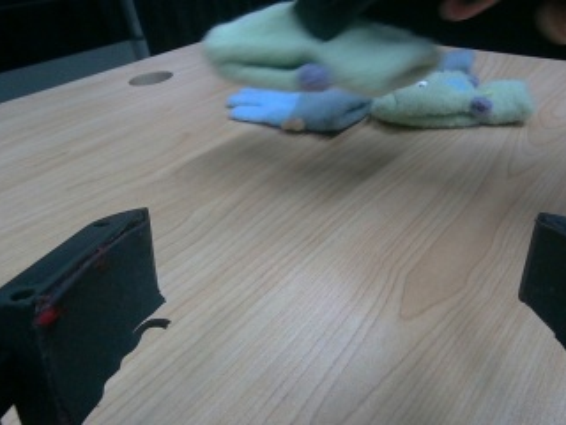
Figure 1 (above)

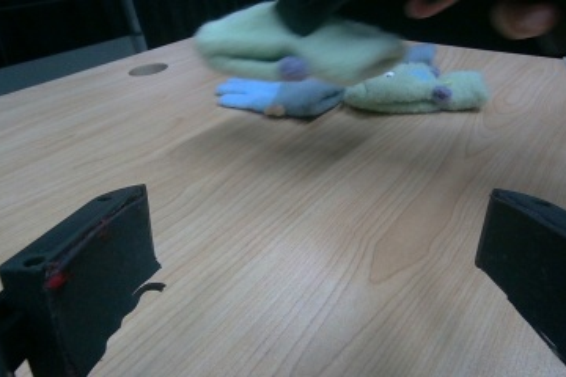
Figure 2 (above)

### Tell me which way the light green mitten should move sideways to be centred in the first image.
Left.

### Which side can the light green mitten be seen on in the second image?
Right.

